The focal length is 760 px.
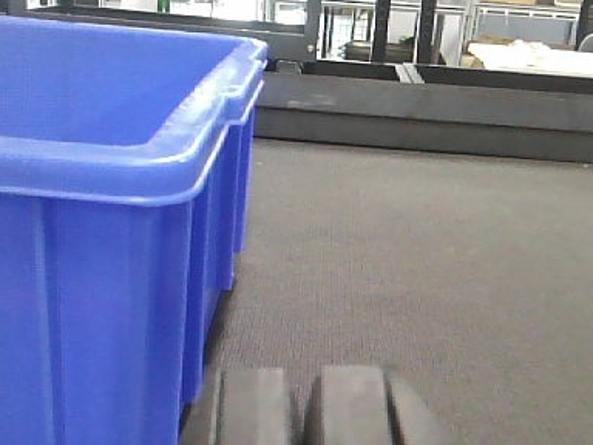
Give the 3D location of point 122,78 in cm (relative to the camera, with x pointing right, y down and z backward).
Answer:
(-12.5, -10.4, -54.8)

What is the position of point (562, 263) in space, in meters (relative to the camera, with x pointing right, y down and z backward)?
(0.220, 0.034, -0.637)

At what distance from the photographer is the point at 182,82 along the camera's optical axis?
0.550 m

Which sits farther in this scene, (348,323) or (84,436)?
(348,323)

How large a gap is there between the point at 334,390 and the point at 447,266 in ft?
1.729

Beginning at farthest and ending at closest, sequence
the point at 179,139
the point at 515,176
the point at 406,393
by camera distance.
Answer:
the point at 515,176
the point at 179,139
the point at 406,393

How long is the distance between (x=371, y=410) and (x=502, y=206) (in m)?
0.705

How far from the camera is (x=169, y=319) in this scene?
27.9cm

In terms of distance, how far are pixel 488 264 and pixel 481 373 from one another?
17.5cm

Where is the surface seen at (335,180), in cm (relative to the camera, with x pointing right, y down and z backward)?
(4.3, -4.6, -82.6)

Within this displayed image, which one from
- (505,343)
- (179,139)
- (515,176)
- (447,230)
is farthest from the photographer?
(515,176)

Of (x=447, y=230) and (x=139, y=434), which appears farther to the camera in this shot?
(x=447, y=230)

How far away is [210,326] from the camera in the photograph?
49.5 cm

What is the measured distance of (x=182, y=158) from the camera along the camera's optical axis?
250mm

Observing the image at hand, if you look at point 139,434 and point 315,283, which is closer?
point 139,434

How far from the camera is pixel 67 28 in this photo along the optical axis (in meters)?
0.538

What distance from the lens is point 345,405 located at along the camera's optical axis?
98 millimetres

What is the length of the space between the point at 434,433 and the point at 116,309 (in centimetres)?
18.5

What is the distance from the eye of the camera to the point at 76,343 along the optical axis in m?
0.268

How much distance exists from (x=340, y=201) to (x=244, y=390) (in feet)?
2.148

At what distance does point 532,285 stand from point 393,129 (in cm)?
39.6

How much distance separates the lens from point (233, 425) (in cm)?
9.5

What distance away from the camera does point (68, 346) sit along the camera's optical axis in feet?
0.879
